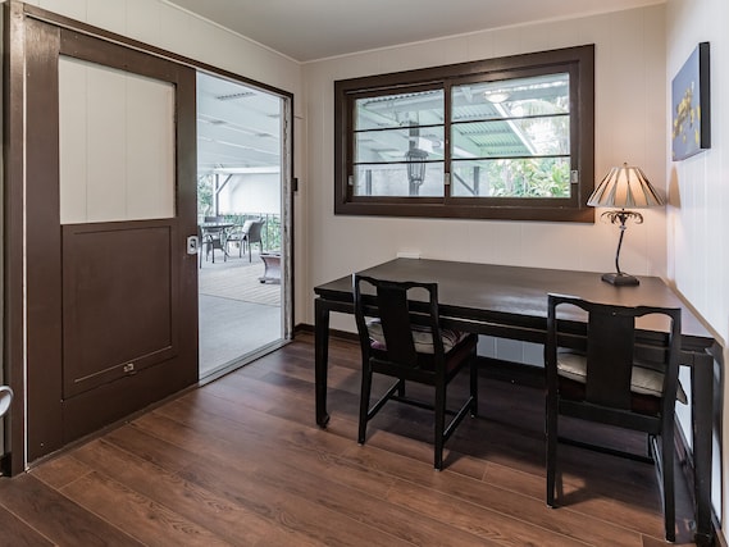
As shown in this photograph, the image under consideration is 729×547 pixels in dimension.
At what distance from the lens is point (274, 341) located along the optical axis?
407cm

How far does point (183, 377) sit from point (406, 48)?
287 centimetres

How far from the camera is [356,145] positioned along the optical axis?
3.94m

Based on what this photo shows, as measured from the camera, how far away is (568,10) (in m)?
2.89

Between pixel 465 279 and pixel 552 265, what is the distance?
80cm

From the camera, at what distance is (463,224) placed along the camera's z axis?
3.44 meters

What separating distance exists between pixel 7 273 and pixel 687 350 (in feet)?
9.14

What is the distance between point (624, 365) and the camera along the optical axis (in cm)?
172

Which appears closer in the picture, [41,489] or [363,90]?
[41,489]

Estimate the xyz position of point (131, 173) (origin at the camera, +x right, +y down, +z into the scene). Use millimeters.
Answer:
(-1297, -556, 2601)

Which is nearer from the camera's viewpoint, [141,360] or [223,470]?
[223,470]

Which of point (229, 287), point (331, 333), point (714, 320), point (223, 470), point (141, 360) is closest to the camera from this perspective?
point (714, 320)

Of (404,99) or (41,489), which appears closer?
(41,489)

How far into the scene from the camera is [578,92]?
302 centimetres

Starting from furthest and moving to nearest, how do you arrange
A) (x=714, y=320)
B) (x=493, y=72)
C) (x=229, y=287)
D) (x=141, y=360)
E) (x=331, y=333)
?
(x=229, y=287)
(x=331, y=333)
(x=493, y=72)
(x=141, y=360)
(x=714, y=320)

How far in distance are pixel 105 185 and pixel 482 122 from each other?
2.47m

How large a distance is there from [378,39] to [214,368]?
8.88 feet

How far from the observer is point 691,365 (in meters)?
1.67

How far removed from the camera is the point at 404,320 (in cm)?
217

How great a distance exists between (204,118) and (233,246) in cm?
672

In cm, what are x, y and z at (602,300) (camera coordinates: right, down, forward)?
(113, 13, 221)

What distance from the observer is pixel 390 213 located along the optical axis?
374cm

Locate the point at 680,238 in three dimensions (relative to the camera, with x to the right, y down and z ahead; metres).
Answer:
(1.62, -0.18, 2.37)
